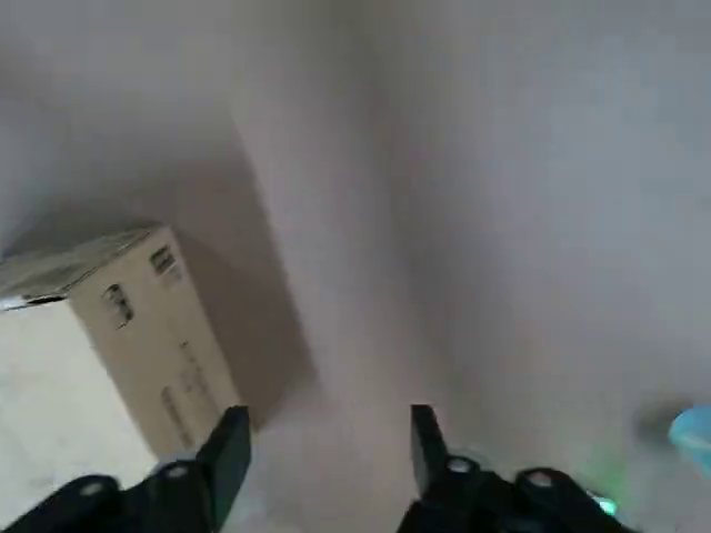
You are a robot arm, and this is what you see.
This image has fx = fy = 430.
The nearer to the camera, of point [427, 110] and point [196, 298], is point [427, 110].
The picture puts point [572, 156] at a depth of 48.3 cm.
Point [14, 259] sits 51.4 cm from the camera.
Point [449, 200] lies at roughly 50.4 cm from the camera.
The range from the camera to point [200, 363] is 52.6 cm.
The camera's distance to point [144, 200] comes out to 50.8 cm.
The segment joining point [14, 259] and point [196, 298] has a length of 21.5 cm.
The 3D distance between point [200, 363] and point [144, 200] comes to 20.7 cm.
